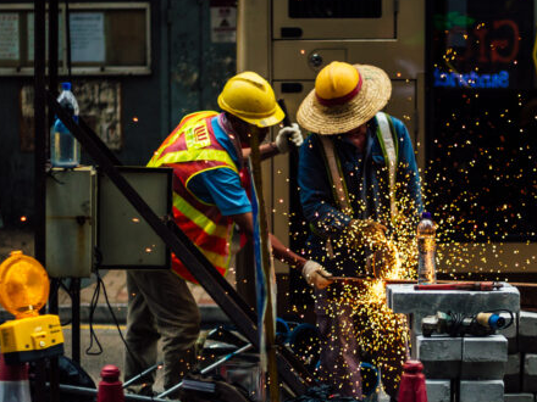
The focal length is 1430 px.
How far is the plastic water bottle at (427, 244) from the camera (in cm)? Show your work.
Edges: (426, 213), (426, 284)
True size ≈ 36.1 cm
Apparent size = 284 − 213 = 71 px
Distance from the camera = focal length × true size / apparent size = 1430 × 36.1 / 71 = 727.1 cm
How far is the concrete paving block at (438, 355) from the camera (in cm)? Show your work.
Edges: (419, 357), (461, 357)
True size ≈ 18.1 cm
Apparent size = 461 − 419 = 42 px
Distance from the camera = focal length × true size / apparent size = 1430 × 18.1 / 42 = 616.3 cm
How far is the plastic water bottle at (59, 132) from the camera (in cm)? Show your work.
Edges: (65, 82), (65, 167)
True size ≈ 38.5 cm
Apparent size = 167 − 82 = 85 px
Distance from the camera = focal length × true size / apparent size = 1430 × 38.5 / 85 = 647.7 cm
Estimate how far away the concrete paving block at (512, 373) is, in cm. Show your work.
Edges: (513, 353), (513, 393)
True size ≈ 18.5 cm
Apparent size = 393 − 353 = 40 px
Distance from the camera = focal length × true size / apparent size = 1430 × 18.5 / 40 = 661.4 cm
